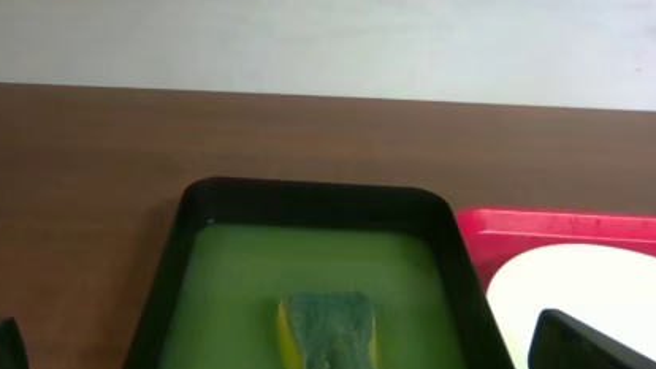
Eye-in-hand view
The sponge near [331, 358] and point [509, 206]: distance, in centimeters? 25.0 cm.
Can you tell how far the sponge near [331, 358] is from the camera, in centimeters? 26.6 cm.
Please report the distance between the lens and point [319, 265]. Give it in centimeters. 36.0 cm.
How much distance lies between point [61, 346] and point [447, 224], point to point, in centimeters? 25.8 cm.
